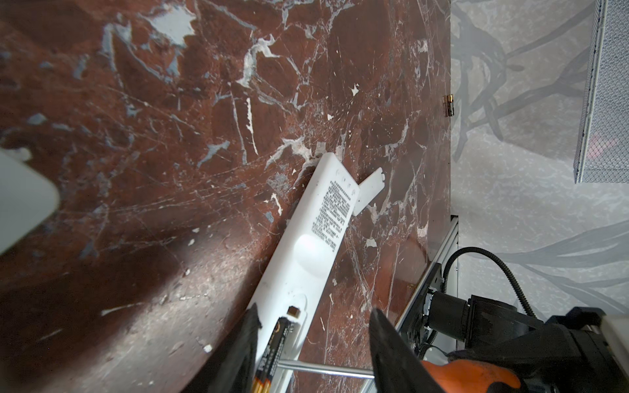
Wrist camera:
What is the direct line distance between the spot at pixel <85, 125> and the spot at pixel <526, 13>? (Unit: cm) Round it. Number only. 70
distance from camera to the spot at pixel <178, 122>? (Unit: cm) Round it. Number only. 11
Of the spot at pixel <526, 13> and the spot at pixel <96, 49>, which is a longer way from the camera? spot at pixel <526, 13>
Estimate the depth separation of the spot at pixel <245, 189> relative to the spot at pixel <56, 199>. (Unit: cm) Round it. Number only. 6
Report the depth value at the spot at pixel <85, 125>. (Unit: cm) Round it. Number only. 9
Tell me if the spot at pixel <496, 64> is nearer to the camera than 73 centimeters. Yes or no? Yes.
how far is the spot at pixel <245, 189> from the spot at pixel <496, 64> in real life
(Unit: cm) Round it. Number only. 63
